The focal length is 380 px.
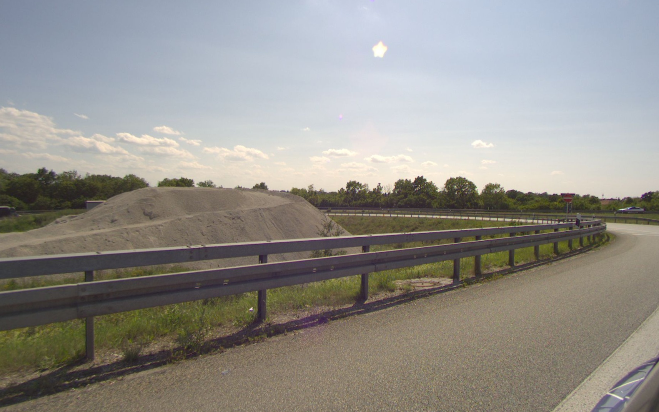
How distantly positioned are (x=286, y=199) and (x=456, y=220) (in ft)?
96.8

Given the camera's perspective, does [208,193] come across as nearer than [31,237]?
No

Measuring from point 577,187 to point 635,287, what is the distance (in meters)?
33.1

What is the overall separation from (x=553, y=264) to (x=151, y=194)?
45.9m

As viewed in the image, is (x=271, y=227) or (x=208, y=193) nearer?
(x=271, y=227)

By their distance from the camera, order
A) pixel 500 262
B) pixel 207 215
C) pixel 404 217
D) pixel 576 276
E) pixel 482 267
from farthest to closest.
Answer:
pixel 404 217
pixel 207 215
pixel 500 262
pixel 482 267
pixel 576 276

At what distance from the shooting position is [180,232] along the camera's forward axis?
123 ft

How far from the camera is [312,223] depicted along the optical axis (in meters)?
48.4

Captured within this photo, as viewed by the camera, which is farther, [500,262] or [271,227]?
[271,227]

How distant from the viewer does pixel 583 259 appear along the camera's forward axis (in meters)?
11.2

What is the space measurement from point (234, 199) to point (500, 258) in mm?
46341

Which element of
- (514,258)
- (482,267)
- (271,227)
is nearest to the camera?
(482,267)

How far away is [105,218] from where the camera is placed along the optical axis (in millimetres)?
41236

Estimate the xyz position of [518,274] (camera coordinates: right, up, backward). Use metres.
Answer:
(4.03, -1.41, -8.36)

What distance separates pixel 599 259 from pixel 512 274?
14.8 ft

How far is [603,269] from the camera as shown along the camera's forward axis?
365 inches

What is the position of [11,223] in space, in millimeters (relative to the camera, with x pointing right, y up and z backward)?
(-66436, -3552, -76631)

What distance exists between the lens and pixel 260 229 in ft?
142

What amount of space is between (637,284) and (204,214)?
39.2m

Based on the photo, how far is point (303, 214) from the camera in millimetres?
49370

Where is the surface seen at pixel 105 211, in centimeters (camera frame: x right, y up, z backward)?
(-2574, -59, -4266)

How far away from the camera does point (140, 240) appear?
3441 centimetres

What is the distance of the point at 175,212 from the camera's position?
4505 cm
